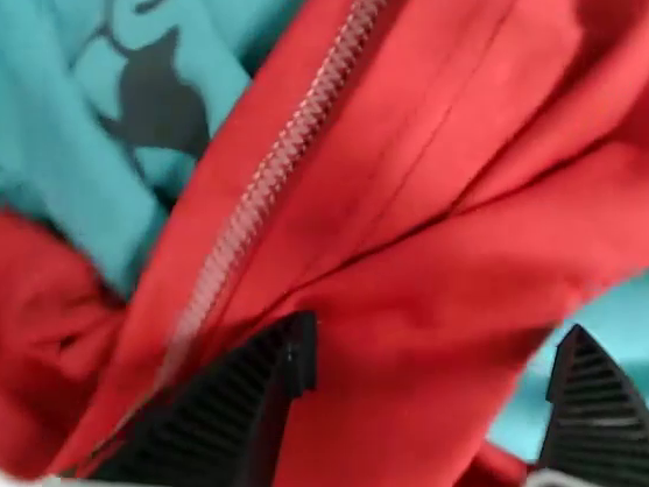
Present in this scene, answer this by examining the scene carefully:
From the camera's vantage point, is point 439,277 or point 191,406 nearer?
point 191,406

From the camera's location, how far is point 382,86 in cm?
13.1

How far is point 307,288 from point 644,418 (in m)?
0.081

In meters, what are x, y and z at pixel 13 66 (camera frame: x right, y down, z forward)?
(-0.083, -0.047, 0.143)

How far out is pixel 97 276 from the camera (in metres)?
0.157

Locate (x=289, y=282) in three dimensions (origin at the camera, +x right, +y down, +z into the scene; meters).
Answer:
(-0.009, 0.011, 0.143)

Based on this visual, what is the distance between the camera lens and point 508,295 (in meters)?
0.132

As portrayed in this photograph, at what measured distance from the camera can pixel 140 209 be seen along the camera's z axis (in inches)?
5.68

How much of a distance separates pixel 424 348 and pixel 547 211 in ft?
0.150

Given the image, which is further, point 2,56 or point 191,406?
point 2,56

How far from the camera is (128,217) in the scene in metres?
0.145

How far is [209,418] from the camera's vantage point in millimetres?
95

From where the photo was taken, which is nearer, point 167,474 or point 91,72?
point 167,474

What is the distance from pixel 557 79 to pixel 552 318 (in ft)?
0.198

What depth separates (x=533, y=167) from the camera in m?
0.136

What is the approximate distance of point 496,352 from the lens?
5.31 inches

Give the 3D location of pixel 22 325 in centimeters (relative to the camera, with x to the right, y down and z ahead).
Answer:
(-8.9, 2.4, 15.7)

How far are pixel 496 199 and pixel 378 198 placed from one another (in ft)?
0.102

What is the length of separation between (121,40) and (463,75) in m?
0.088

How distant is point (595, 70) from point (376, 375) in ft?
0.306

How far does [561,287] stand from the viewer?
5.13 inches
